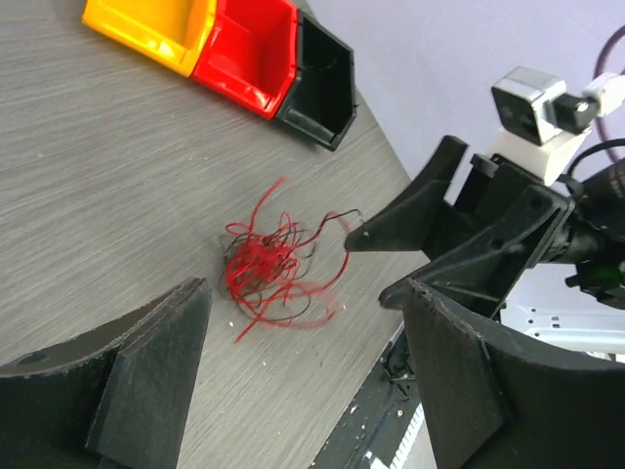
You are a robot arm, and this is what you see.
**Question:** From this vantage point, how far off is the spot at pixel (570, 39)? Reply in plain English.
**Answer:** Close to 23.0 inches.

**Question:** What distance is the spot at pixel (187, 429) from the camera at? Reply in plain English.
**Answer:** 14.6 inches or so.

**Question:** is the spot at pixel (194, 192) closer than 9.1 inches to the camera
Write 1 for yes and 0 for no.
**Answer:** 0

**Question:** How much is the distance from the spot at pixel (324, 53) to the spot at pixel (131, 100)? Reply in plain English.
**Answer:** Around 13.5 inches.

